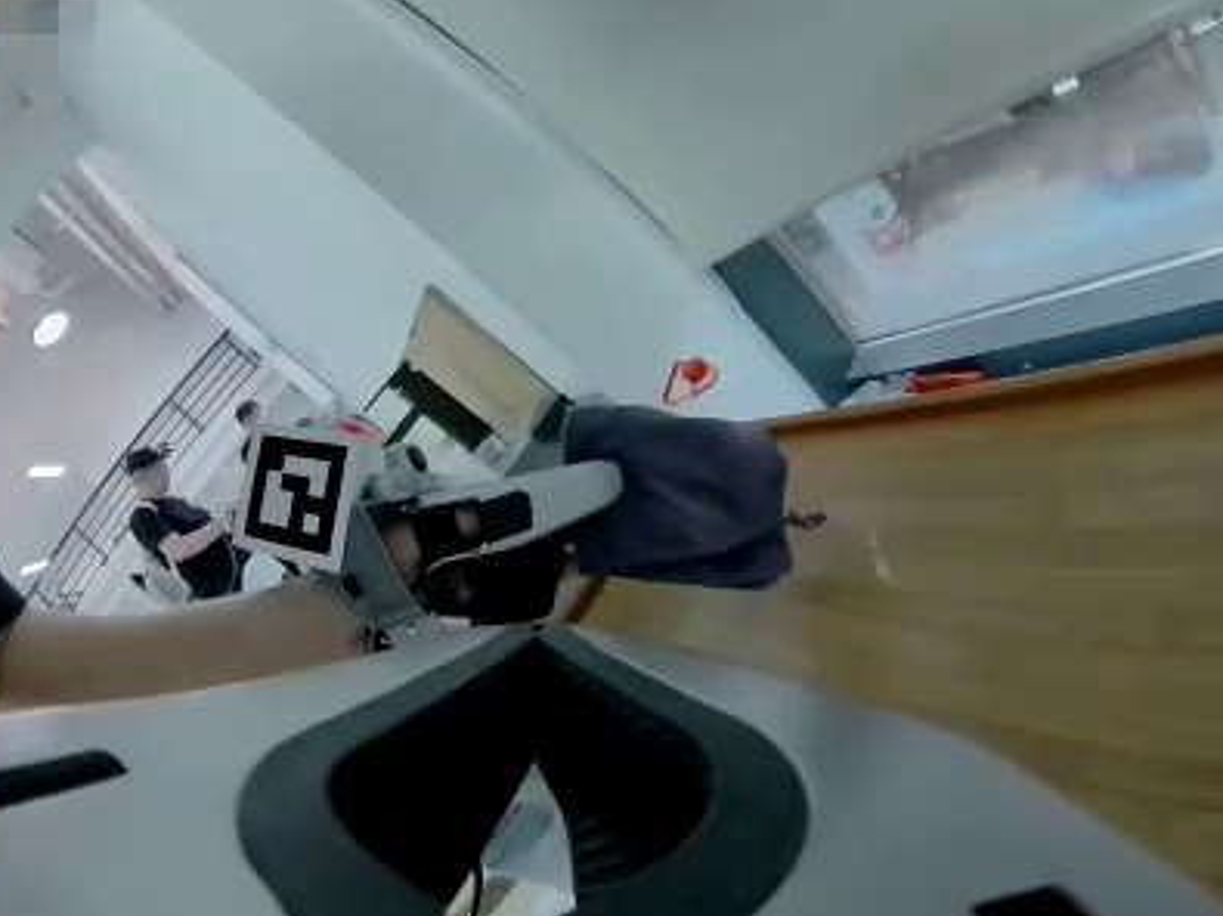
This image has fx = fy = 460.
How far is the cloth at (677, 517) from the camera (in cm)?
24.9
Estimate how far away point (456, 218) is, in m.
0.501
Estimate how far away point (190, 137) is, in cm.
68.7
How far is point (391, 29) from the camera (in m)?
0.497
